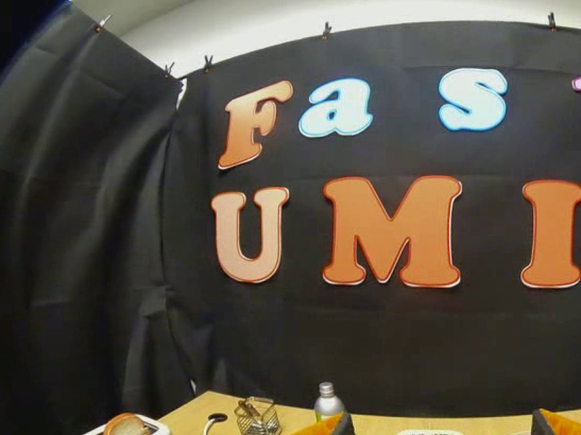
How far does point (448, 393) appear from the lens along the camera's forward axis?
71.9cm

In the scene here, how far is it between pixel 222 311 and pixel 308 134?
710 millimetres

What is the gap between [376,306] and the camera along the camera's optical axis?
2.829 feet

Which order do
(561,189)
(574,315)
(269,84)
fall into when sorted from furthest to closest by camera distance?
(269,84) → (561,189) → (574,315)

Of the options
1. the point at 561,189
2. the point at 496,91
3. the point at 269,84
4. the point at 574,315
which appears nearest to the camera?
the point at 574,315

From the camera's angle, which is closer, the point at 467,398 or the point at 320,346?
the point at 467,398

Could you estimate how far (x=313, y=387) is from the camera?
0.93 meters

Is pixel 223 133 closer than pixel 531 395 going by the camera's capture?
No

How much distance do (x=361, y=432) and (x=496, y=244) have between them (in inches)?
24.84

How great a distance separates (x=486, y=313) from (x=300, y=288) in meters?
0.53

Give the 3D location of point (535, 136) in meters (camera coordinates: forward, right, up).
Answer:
(0.730, 0.604, 0.278)

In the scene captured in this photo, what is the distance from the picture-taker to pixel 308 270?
98.8 centimetres

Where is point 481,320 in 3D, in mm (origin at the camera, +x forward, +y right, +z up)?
(713, 453, -288)

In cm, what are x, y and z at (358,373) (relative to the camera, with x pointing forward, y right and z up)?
(85.9, 16.0, -48.9)

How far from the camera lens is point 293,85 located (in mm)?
1180

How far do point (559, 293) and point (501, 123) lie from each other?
547 mm

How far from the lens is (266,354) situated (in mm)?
1038

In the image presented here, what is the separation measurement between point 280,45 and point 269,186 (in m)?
0.71

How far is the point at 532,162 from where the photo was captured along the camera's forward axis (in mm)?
722

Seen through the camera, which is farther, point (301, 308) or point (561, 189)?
point (301, 308)

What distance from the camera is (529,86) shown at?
765 mm

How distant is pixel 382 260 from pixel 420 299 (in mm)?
152

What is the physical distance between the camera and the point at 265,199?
1.11 metres
